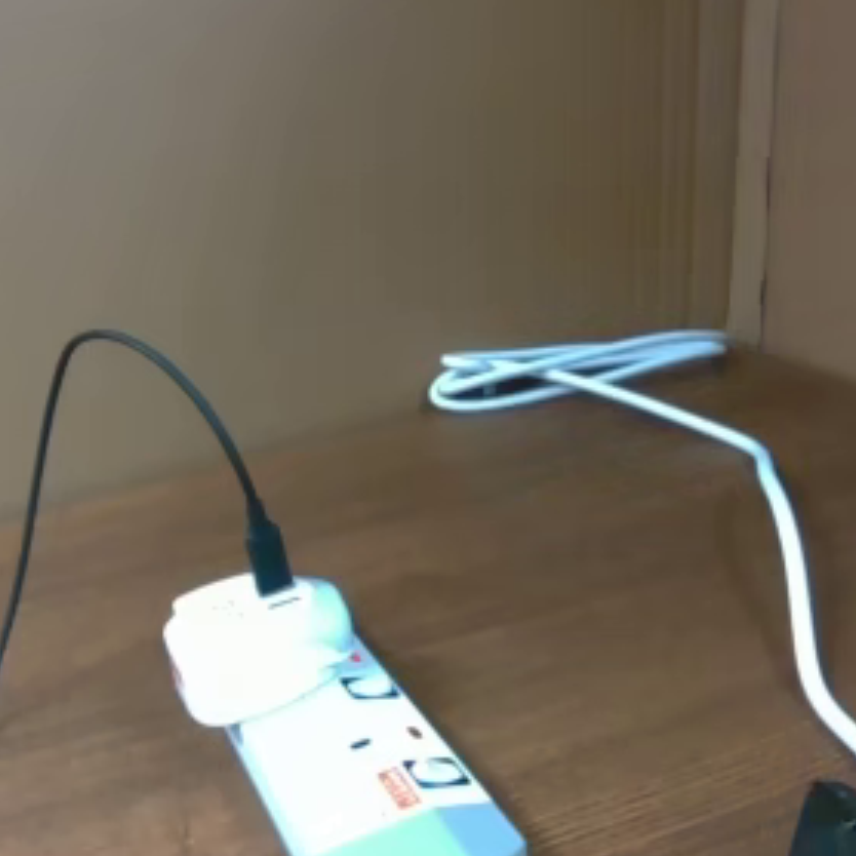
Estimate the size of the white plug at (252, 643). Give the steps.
Physical size ≈ 6.8 cm
Edge pixels: (175, 669), (347, 612)
Size in pixels = √((347 − 175)² + (669 − 612)²) = 181 px
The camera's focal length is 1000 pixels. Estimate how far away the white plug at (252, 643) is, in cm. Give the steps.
Distance = focal length × physical size ÷ size in pixels = 1000 × 6.8 ÷ 181 = 37.6 cm
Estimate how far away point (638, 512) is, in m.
0.52
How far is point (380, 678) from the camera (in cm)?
39.1
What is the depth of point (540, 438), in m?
0.62
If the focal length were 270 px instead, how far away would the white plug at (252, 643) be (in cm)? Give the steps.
Distance = focal length × physical size ÷ size in pixels = 270 × 6.8 ÷ 181 = 10.1 cm
